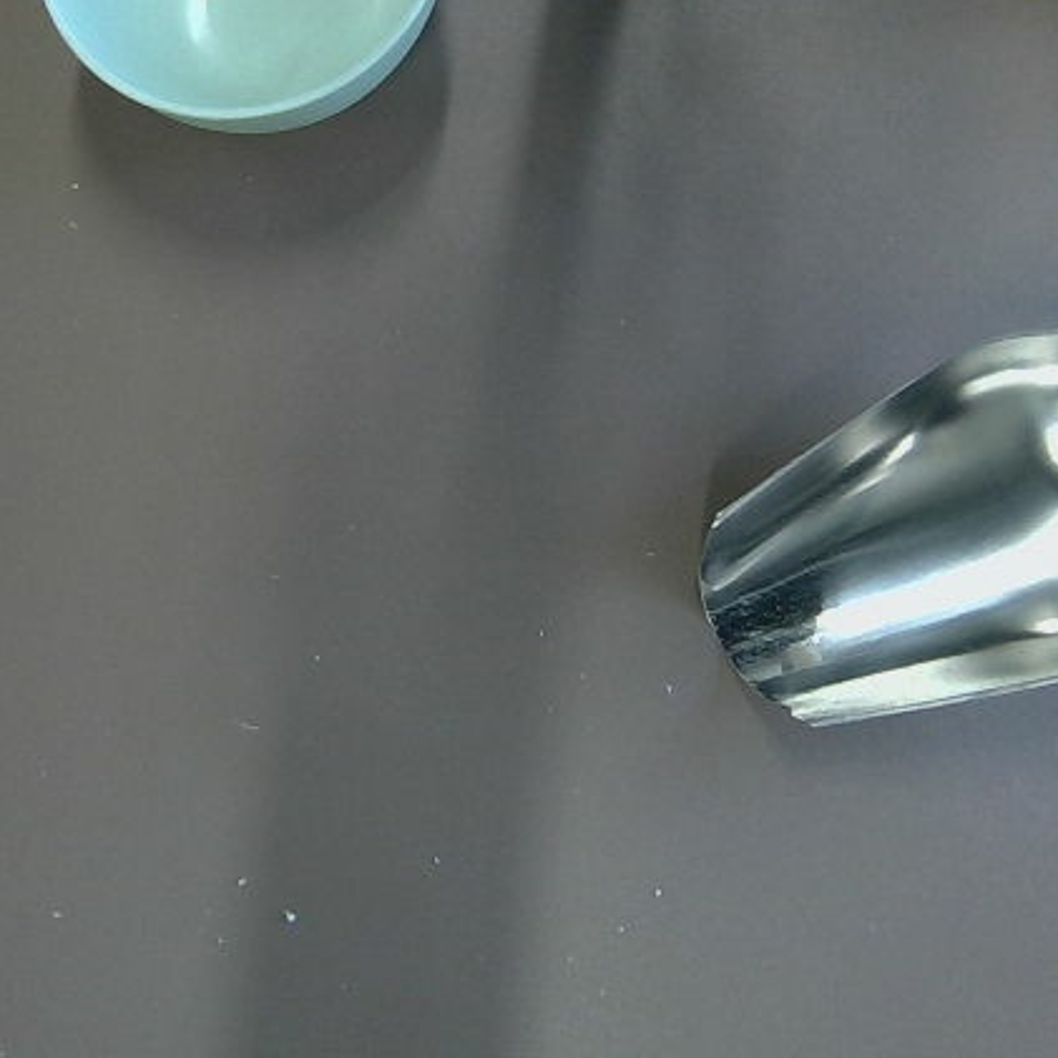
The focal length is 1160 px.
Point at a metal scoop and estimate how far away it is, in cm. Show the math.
Location: (1024, 518)
Endpoints: (947, 363), (1012, 688)
Size in the image = sqrt((1012 - 947)**2 + (688 - 363)**2) = 331 px
Real size ~ 9.8 cm
Distance = focal length * real size / size in the image = 1160 * 9.8 / 331 = 34.3 cm
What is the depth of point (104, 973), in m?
0.38
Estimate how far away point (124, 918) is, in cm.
38.3
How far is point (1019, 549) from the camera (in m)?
0.33
